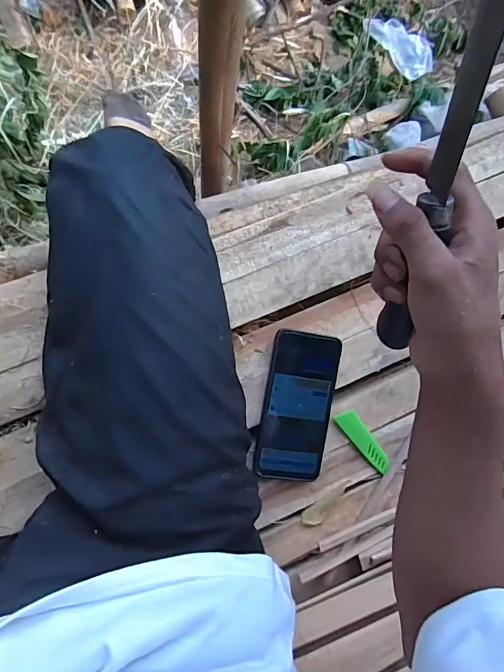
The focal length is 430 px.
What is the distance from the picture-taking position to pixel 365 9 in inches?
52.76

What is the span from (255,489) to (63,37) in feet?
4.458

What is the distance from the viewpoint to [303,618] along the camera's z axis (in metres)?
0.476

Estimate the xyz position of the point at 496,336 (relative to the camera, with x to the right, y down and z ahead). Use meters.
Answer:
(0.141, 0.000, 0.250)

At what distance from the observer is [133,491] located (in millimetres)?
348

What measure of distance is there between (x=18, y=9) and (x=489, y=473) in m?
1.567

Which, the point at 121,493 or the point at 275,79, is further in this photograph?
the point at 275,79

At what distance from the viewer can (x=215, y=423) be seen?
1.239 ft

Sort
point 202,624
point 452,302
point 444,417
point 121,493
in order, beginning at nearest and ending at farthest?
point 452,302
point 444,417
point 202,624
point 121,493

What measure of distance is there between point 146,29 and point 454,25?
1.005 meters

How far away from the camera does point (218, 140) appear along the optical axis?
0.570 metres

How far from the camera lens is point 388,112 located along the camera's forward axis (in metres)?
1.401

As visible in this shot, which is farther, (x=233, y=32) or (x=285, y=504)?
(x=285, y=504)

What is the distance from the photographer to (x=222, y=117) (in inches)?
21.07

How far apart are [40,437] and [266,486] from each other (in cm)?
26.0

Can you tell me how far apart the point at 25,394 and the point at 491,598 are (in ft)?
1.435

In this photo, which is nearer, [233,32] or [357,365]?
[233,32]

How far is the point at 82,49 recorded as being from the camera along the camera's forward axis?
1209 millimetres

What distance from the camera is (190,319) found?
381 mm

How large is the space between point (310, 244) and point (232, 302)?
112 mm

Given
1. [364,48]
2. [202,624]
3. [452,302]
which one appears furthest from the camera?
[364,48]

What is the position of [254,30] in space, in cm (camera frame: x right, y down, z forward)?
(0.6, -86.3, 122.6)

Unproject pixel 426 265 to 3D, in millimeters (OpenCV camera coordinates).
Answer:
(94, -38, 233)
